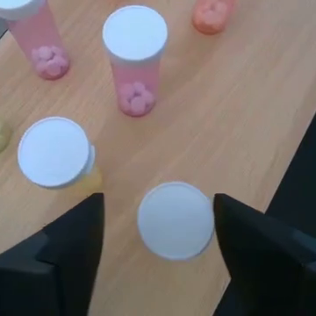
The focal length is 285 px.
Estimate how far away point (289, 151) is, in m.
0.17
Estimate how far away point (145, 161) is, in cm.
16.5
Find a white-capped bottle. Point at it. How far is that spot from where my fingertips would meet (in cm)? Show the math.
Where the fingertips would meet: pixel (158, 210), depth ≈ 11.0 cm
White-capped bottle: pixel (175, 220), depth ≈ 9.9 cm
Forward = object depth - fingertip depth = 9.9 - 11.0 = -1.1 cm
Right of the fingertips ≈ 0.5 cm
Down from the fingertips ≈ 0.2 cm
Distance = √(forward² + right² + down²) = √((-1.1)² + 0.5² + 0.2²) = 1.2 cm
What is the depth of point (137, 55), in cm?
11.2
